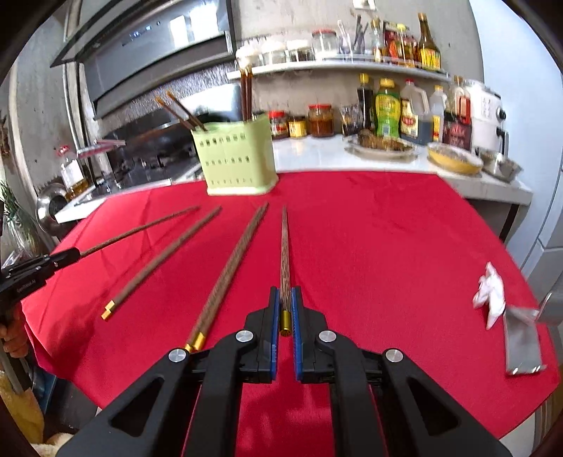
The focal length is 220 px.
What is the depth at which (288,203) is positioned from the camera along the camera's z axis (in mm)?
350

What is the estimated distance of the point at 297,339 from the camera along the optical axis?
0.08 m

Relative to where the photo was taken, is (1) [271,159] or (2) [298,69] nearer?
(1) [271,159]

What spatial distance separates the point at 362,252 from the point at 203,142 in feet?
1.08

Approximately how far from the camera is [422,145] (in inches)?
24.58

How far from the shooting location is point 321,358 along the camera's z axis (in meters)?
0.07

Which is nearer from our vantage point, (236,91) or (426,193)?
(426,193)

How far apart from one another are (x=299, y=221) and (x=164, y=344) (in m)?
0.23

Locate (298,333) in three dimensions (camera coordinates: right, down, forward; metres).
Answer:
(0.005, 0.036, 0.080)

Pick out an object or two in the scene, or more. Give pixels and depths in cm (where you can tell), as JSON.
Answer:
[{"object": "tissue", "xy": [489, 294]}, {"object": "holder", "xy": [237, 160], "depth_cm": 36.3}]

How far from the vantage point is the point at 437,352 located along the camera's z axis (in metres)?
0.13

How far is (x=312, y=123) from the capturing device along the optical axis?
0.71 m

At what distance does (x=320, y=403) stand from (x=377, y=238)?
203 millimetres

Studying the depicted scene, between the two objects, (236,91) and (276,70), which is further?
(236,91)

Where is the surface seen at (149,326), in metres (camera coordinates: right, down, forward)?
(-0.143, 0.092, 0.186)

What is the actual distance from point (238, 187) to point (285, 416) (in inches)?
14.66

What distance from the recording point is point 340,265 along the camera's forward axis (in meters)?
0.23

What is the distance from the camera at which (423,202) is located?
311mm
